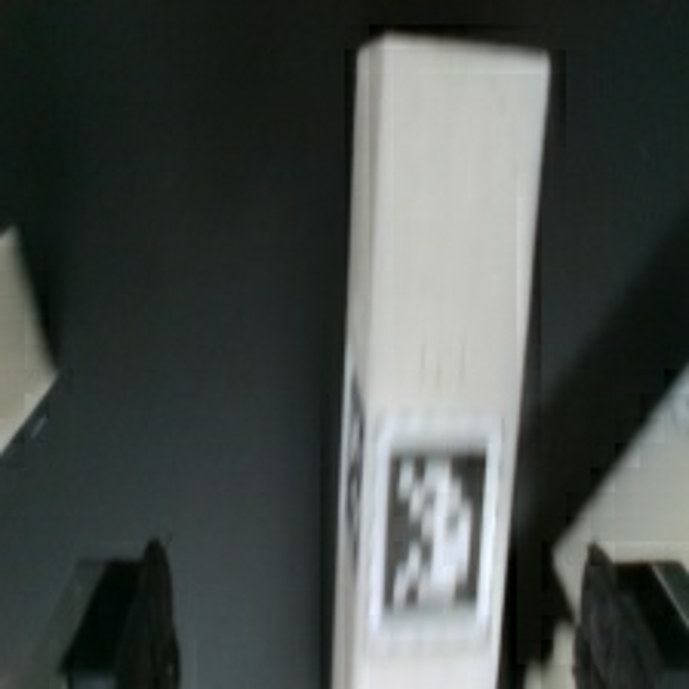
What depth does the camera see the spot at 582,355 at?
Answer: The picture puts the spot at 582,355 at a depth of 12.7 cm.
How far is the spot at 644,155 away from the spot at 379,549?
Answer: The segment joining the spot at 644,155 and the spot at 379,549 has a length of 8.8 cm.
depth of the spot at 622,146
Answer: The spot at 622,146 has a depth from the camera of 12.1 cm.
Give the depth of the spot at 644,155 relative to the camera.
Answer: In camera coordinates, the spot at 644,155 has a depth of 12.2 cm.
